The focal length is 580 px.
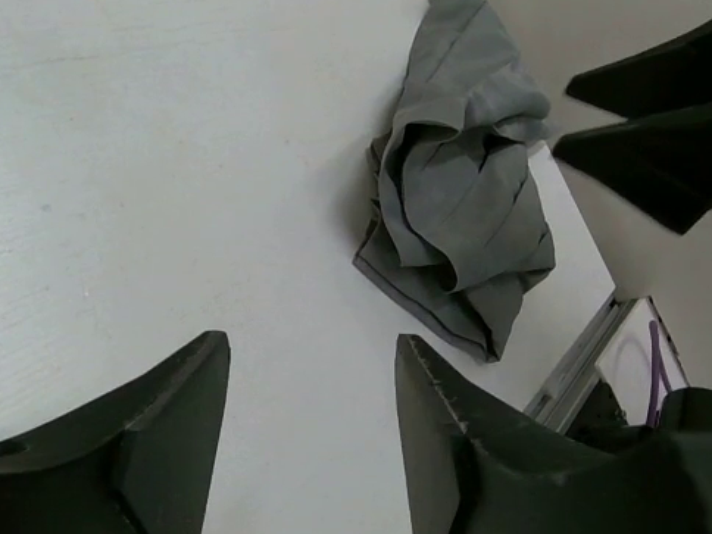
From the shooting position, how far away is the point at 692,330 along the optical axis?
0.739m

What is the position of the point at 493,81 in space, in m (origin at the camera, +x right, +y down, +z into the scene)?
(0.120, -0.162, 0.512)

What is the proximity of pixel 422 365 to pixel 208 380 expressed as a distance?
0.047 m

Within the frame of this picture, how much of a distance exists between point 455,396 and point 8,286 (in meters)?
0.253

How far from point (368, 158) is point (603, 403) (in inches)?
14.62

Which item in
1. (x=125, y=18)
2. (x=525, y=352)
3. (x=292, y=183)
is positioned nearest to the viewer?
(x=125, y=18)

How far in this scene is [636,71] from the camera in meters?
0.367

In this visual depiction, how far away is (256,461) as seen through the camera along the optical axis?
0.334 metres

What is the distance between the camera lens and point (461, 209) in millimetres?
463

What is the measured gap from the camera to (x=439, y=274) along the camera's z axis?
480 millimetres

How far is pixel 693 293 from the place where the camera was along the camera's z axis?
72.0 cm

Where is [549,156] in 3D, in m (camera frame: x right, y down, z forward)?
(0.233, -0.133, 0.709)

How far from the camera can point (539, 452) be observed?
0.072 meters

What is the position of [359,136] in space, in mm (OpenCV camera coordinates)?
(3, -108, 479)

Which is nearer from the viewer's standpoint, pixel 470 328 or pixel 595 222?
pixel 470 328

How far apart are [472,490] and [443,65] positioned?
52.8cm

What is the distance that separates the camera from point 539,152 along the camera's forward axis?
693mm

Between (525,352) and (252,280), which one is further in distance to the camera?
(525,352)

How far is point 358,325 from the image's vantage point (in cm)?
42.0

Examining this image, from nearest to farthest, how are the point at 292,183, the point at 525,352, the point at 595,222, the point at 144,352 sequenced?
1. the point at 144,352
2. the point at 292,183
3. the point at 525,352
4. the point at 595,222

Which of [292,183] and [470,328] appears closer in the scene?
[292,183]

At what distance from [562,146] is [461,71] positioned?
0.236 metres

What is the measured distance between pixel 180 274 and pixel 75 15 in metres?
0.166
